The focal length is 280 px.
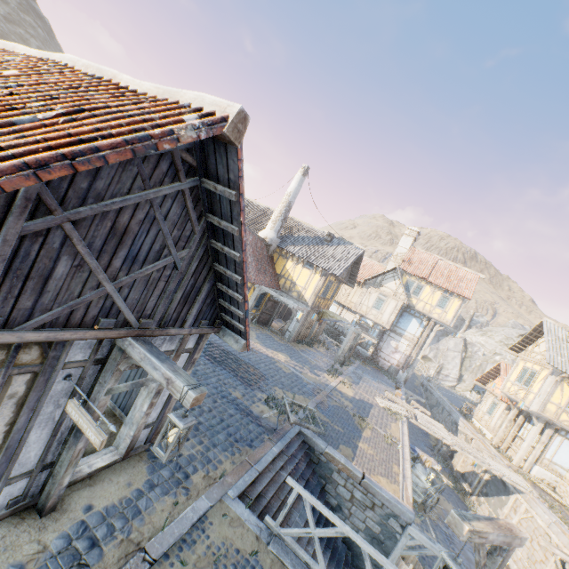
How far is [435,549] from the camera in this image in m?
8.22

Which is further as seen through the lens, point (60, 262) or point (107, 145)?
point (60, 262)

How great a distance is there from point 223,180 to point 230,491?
6.30m

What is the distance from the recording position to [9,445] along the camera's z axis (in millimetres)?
3482

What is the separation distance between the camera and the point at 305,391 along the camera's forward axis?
44.3 ft

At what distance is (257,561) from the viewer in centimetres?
504

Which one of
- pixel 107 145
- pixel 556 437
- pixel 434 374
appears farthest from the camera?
pixel 434 374

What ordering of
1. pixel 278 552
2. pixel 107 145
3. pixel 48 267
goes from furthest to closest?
pixel 278 552 → pixel 48 267 → pixel 107 145

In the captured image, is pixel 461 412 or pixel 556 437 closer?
pixel 556 437

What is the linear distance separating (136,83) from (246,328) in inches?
155

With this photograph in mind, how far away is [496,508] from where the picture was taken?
16828 mm

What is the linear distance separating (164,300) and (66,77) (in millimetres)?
3026

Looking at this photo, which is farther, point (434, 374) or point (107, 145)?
point (434, 374)

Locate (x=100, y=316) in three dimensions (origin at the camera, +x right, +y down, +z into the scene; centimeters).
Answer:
(-222, 39, 343)

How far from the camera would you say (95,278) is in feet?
10.4

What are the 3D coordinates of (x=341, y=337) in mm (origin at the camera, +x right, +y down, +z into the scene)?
(6031, 5564, 29922)

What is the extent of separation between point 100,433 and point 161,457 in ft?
2.60

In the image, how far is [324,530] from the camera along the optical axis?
17.4 ft

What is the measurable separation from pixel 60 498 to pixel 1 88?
542 cm

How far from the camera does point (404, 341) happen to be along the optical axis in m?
28.5

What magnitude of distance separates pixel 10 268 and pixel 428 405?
37.5m

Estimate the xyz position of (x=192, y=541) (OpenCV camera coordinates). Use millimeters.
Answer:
(-1557, 4354, 4812)

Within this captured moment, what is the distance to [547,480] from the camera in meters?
18.1
